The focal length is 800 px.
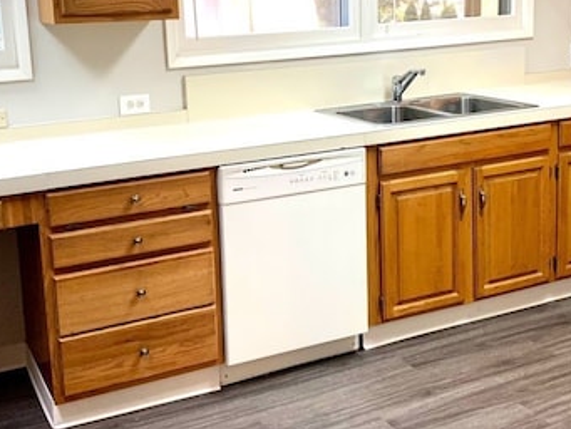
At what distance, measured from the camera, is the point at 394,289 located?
3344mm

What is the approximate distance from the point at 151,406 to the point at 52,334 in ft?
1.63

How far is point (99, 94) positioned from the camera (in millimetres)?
3244

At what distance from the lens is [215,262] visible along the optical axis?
2.96 m

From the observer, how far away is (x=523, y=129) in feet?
11.4

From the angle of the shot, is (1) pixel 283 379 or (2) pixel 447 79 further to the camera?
(2) pixel 447 79

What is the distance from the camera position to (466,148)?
3337mm

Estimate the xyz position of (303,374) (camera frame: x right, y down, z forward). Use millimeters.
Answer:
(72, 622, 3220)

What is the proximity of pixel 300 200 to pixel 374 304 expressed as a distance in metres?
0.59

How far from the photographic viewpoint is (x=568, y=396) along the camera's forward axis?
2.98 m

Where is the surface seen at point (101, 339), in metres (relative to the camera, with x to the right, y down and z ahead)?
(-0.64, 0.43, 2.82)

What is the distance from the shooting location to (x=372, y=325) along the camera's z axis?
3.36 m

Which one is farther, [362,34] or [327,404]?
[362,34]

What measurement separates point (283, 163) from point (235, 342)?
690 mm

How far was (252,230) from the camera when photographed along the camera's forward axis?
2.97 metres

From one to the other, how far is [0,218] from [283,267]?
104 centimetres

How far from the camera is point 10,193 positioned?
2.56 metres

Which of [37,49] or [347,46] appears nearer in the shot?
[37,49]

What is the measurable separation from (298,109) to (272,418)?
1379mm

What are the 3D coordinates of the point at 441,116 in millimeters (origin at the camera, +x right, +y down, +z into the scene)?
(693, -437, 3551)

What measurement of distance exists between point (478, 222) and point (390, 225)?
0.45m
